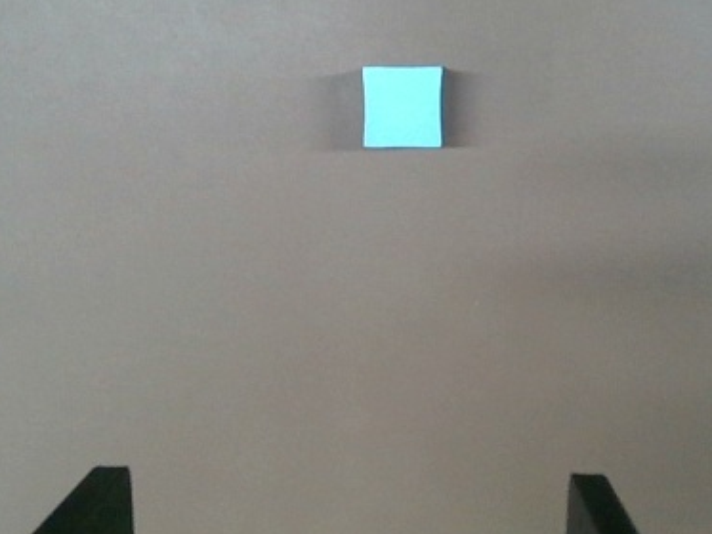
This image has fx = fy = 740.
Q: At what distance from the camera does the spot at (426, 494) appear, in meters? Leave out the unit.
A: 0.696
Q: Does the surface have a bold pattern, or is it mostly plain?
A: The surface is mostly plain, with no bold pattern.
Q: What's the depth to the blue block located at (403, 107), in meters? Leave out the unit.
A: 0.553
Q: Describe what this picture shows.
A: A light blue, square-looking block sits on a plain grey-brown surface, with two dark gripper fingertips showing at the bottom edge.
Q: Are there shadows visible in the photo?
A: Yes, there are shadows visible in the photo.
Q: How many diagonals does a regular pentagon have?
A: A regular pentagon has five diagonals.
Q: Measure the straight-line distance from the spot at (426, 494) to the blue block located at (403, 107). [meters] Leave out the unit.
A: 0.363
